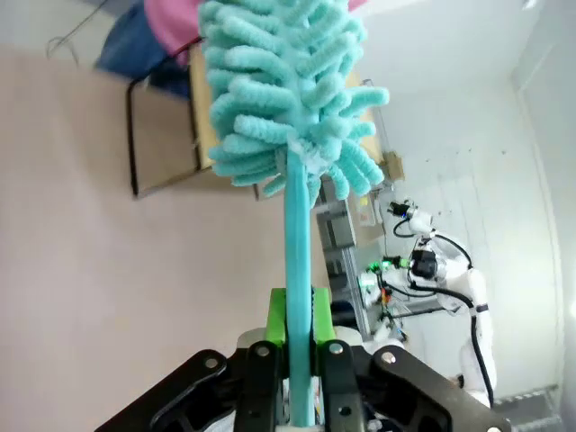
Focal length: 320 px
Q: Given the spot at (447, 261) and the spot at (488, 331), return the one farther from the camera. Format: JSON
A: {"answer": "spot at (447, 261)"}
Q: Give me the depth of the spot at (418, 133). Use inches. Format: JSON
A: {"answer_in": 133.1}
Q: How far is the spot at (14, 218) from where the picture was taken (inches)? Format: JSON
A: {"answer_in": 11.9}
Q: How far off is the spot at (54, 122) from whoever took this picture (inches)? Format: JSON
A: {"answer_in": 14.4}
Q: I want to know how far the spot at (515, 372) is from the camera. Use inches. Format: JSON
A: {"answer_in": 113.7}
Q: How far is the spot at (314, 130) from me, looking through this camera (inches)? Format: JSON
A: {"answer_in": 4.5}
